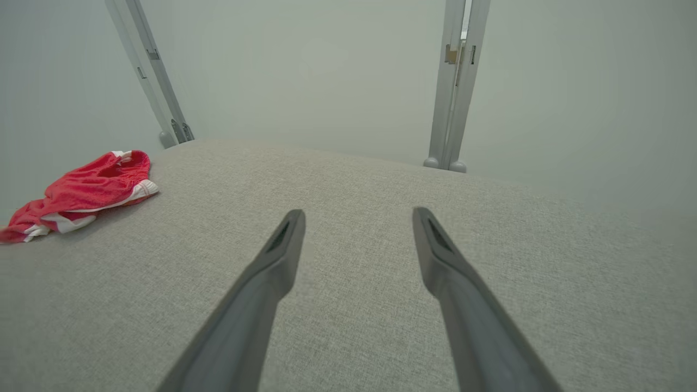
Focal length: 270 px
> Of the two, the spot at pixel [479, 367] and the spot at pixel [519, 17], which is closest to the camera?
spot at pixel [479, 367]
> Of the two, the spot at pixel [385, 205] and the spot at pixel [159, 329], which is closest to the camera?
spot at pixel [159, 329]
> Of the two, the spot at pixel [374, 315] and the spot at pixel [190, 176], which is closest to the camera?
spot at pixel [374, 315]
> Checking: how far is the spot at pixel [472, 291] from my camera right now in cm? Round it. Number only.
7
